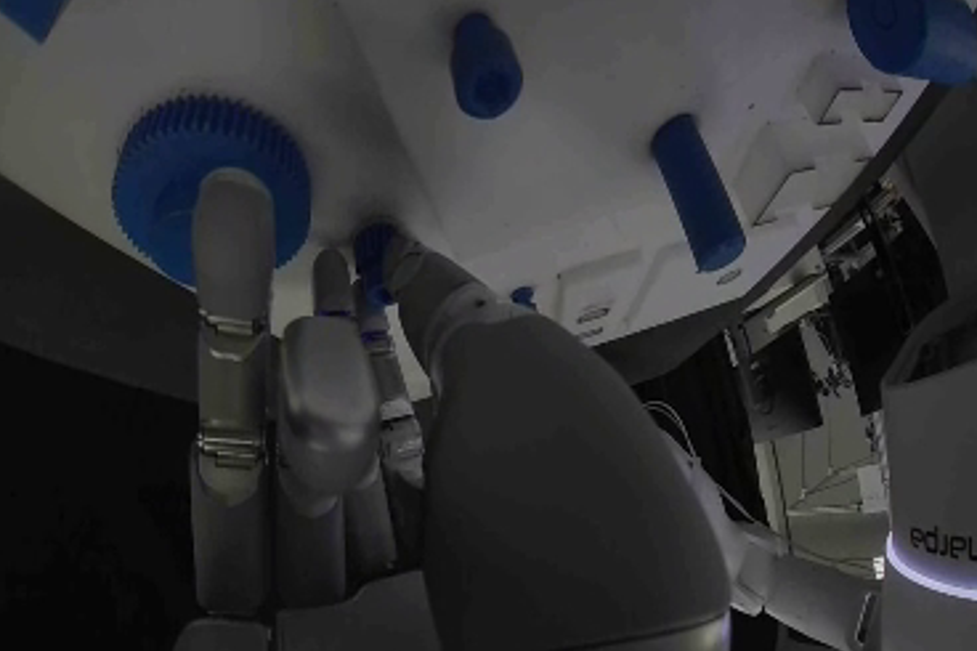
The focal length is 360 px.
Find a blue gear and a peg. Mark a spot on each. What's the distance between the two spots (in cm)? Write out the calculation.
Blue gear: at (168, 171), depth ≈ 6.9 cm
Peg: at (484, 65), depth ≈ 5.6 cm
Gap in the image plane ≈ 7.9 cm
Depth gap = 6.9 - 5.6 = 1.3 cm
Total distance = sqrt(gap in the image plane^2 + depth gap^2) = sqrt(7.9^2 + 1.3^2) = 8.0 cm
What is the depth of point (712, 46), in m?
0.066
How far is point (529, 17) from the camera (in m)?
0.061
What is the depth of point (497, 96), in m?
0.061
